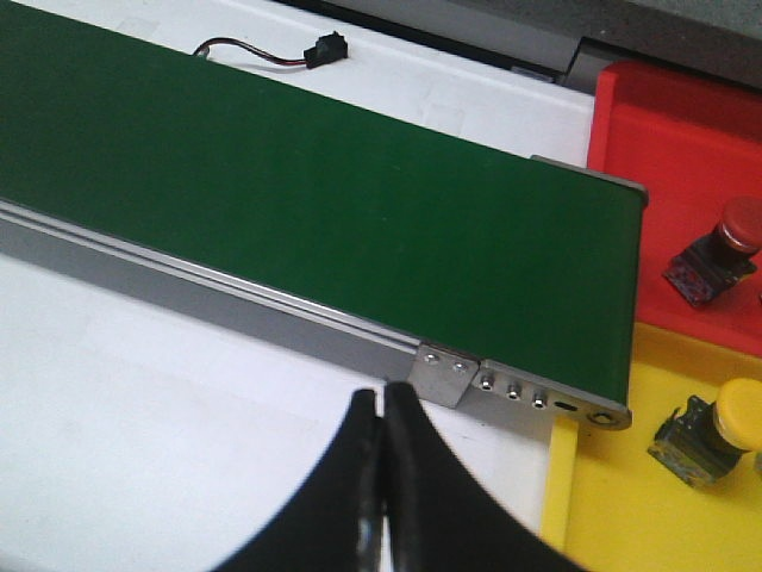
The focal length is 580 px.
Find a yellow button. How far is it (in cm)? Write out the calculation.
Position in the image: (739, 398)
Opposite edges: (738, 378), (738, 447)
Size in the image = 447 - 378 = 69 px
Actual size ≈ 3.5 cm
Depth = focal length · actual size / size in the image = 580 · 3.5 / 69 = 29.4 cm
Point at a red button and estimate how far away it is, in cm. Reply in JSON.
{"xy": [742, 215], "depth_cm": 36.4}
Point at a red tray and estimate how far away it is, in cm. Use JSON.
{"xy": [679, 134], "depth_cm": 51.0}
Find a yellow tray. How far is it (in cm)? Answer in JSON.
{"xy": [620, 513], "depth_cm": 33.8}
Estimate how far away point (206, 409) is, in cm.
35.0
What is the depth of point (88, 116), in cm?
36.7
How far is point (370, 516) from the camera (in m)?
0.074
